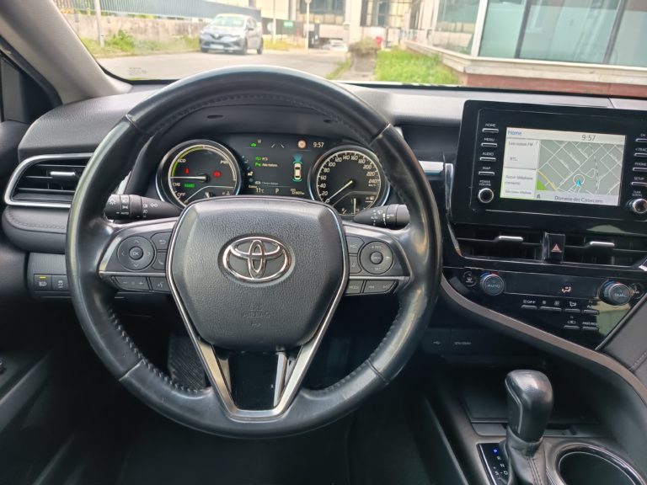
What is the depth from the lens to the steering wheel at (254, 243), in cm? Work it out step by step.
Edge pixels: (65, 250), (443, 250)
True size parallel to the image plane ~ 40.1 cm
Size in pixels = 443 - 65 = 378 px
Focal length ~ 450 px
Depth = focal length * true size / size in pixels = 450 * 40.1 / 378 = 47.7 cm
